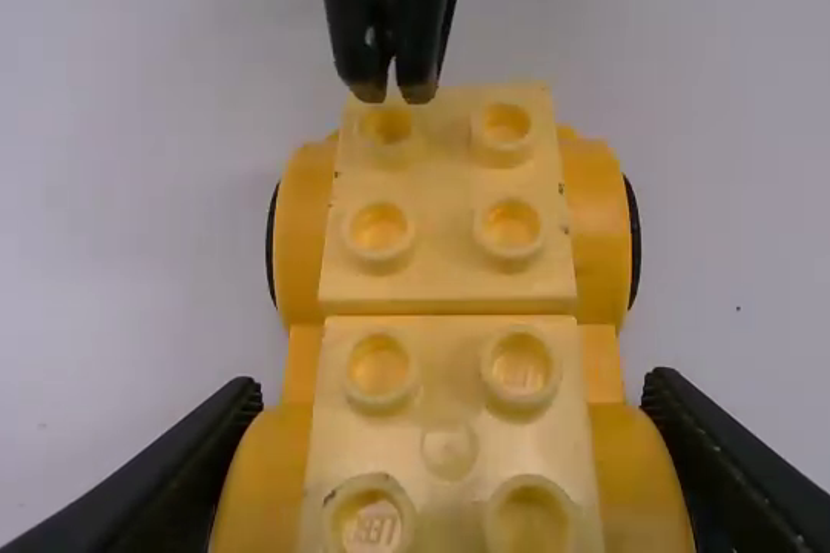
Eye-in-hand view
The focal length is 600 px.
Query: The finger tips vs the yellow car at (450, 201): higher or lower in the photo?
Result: Lower
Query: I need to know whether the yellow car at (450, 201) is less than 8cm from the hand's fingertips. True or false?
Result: True
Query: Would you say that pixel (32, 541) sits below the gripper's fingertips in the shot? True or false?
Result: True
